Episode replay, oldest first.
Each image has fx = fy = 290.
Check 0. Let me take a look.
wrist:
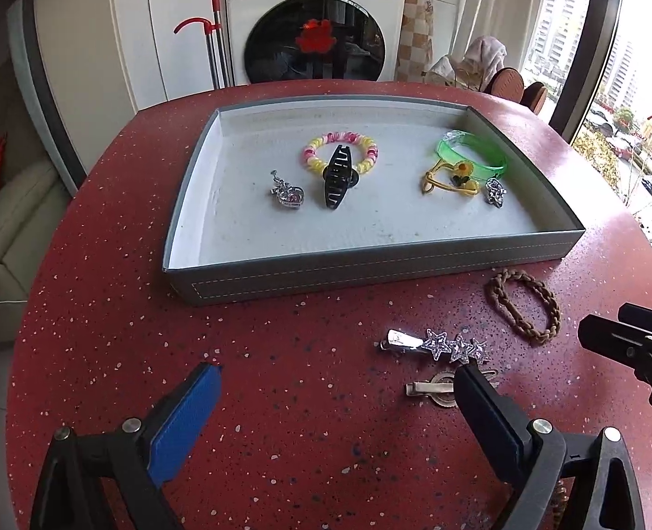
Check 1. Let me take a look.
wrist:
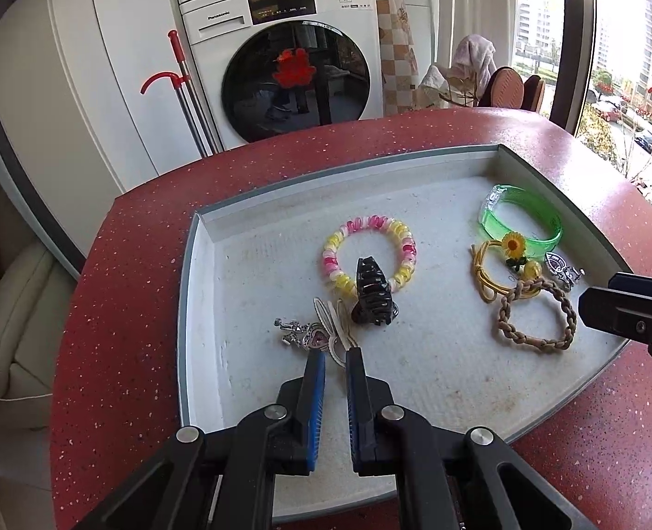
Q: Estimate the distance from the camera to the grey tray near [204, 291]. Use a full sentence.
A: Looking through the camera, the grey tray near [204, 291] is about 18.3cm away.
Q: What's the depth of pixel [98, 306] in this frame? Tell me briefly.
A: The depth of pixel [98, 306] is 21.3cm.
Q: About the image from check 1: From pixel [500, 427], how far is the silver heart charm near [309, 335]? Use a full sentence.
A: Pixel [500, 427] and the silver heart charm near [309, 335] sit about 11.9cm from each other.
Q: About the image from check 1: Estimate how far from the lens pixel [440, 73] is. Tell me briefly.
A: The distance between the lens and pixel [440, 73] is 66.0cm.
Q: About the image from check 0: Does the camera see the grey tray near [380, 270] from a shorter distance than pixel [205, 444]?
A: no
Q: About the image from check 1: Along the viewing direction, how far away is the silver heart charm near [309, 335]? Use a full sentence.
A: The silver heart charm near [309, 335] appears at a camera distance of 15.9cm.
